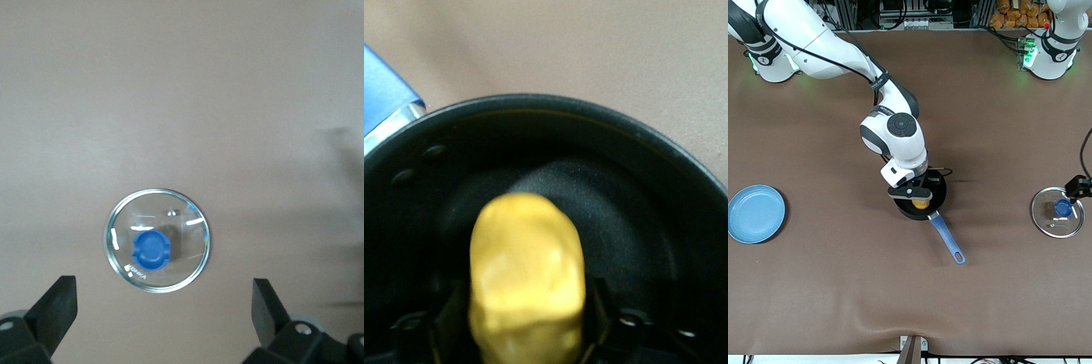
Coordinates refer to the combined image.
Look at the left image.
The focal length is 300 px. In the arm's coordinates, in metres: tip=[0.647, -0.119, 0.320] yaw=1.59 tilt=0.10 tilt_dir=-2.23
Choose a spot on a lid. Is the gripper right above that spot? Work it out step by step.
Lid: at (159, 241)
Spot straight below the gripper: (192, 215)
Gap right in the picture ≈ -0.048 m
Gap up in the picture ≈ -0.031 m
Picture right, in the arm's axes = (cos(yaw), sin(yaw)) = (cos(1.59), sin(1.59)) = (-0.019, 1.000)
Picture up, in the arm's axes = (-sin(yaw), cos(yaw)) = (-1.000, -0.019)
Move = gap right · picture right + gap up · picture up = -0.048 · (-0.019, 1.000) + (-0.031) · (-1.000, -0.019) = (0.032, -0.047) m
New position = tip + move = (0.647, -0.119) + (0.032, -0.047) = (0.679, -0.166) m
Distance to move = √(0.032² + (-0.047)²) = 0.057 m
Lined up (within 0.02 m)? 0.057 ≥ 0.02, so no
